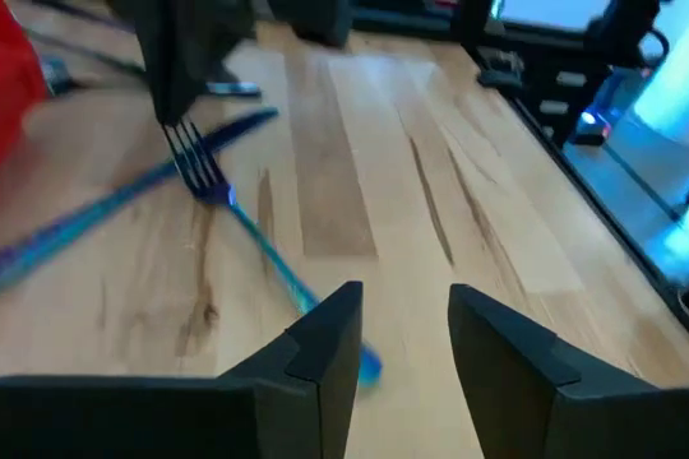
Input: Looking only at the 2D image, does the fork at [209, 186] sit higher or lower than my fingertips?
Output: The fork at [209, 186] is higher in the 2D image.
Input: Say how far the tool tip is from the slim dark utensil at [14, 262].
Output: It measures 7.9 in.
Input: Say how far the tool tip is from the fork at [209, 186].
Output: It measures 7.5 in.
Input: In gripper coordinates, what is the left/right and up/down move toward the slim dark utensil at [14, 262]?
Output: Move 7.1 in to the left and 1.0 in down.
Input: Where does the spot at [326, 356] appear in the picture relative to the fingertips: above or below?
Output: In the picture, the spot at [326, 356] is below the fingertips.
